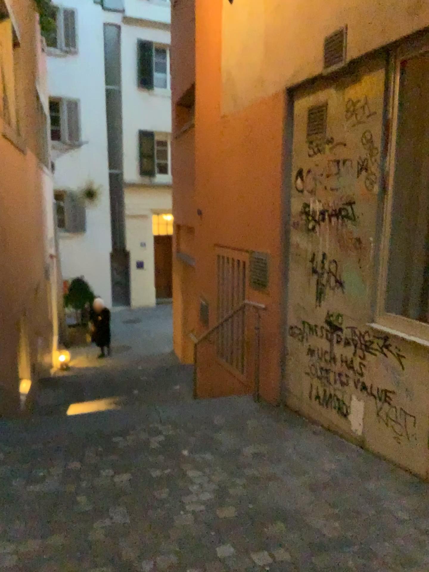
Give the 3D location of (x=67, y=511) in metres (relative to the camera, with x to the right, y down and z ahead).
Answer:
(-0.76, 1.20, 2.47)

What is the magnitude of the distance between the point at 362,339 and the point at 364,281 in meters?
0.38

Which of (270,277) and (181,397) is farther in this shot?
(181,397)

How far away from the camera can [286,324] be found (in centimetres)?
402

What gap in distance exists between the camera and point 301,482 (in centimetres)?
269

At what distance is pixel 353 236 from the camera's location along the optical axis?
3.14 metres

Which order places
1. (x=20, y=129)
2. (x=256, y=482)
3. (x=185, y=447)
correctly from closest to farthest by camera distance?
(x=256, y=482), (x=185, y=447), (x=20, y=129)

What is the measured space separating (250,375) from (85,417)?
1.57 meters

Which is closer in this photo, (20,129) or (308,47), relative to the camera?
(308,47)

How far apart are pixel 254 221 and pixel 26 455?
261 cm

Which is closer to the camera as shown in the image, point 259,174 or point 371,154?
point 371,154

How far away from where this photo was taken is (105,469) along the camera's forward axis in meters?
2.93

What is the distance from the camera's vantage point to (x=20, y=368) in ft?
15.0

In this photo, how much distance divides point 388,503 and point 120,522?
136 cm

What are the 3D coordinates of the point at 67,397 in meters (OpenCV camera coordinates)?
(-1.38, 1.11, 4.48)

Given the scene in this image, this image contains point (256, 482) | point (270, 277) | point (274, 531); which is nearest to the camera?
point (274, 531)

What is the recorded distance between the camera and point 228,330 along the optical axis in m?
4.80

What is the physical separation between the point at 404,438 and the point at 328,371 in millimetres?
805

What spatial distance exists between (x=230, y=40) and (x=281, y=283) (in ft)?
7.99

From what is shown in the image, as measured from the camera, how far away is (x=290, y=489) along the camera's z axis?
2619mm

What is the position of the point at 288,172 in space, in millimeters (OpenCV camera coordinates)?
(602, -869, 3844)

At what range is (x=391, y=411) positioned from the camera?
2875 millimetres

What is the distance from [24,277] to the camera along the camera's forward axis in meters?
4.90
